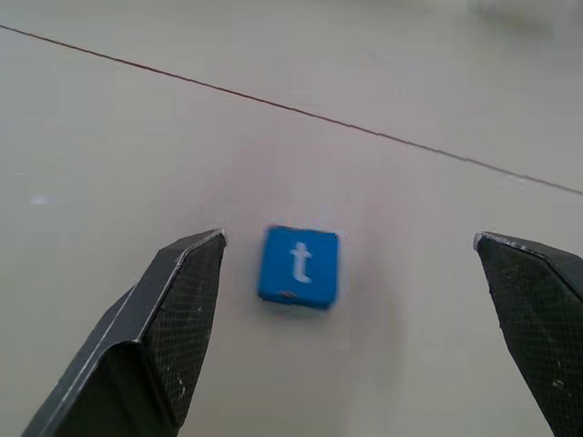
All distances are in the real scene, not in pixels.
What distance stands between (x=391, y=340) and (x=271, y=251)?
54 millimetres

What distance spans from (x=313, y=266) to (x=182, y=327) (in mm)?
71

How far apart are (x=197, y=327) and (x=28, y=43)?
0.757 feet

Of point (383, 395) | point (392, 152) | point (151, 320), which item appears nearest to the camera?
point (151, 320)

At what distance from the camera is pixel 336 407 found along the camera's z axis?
0.369ft

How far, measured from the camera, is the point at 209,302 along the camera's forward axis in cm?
8.6

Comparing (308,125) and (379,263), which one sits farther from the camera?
(308,125)

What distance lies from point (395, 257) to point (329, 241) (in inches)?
1.23

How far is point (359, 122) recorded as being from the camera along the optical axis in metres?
0.214

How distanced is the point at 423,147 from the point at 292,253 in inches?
4.66

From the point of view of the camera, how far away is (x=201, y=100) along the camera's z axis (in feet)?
0.670

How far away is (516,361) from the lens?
0.263ft

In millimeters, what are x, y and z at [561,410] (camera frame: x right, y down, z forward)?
(51, 36, 67)

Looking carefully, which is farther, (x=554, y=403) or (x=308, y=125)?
(x=308, y=125)

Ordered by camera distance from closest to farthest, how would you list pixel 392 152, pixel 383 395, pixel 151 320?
1. pixel 151 320
2. pixel 383 395
3. pixel 392 152

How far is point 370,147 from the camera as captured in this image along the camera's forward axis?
0.660 feet

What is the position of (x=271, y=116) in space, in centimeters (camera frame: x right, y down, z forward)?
(-0.9, -5.8, 20.5)

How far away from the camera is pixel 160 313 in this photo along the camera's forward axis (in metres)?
0.062

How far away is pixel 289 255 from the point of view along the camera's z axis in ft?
0.442

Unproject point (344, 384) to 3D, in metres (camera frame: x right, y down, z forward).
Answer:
(0.019, 0.055, 0.118)

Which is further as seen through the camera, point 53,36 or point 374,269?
point 53,36

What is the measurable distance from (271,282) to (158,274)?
0.063 meters

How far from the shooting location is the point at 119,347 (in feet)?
0.182
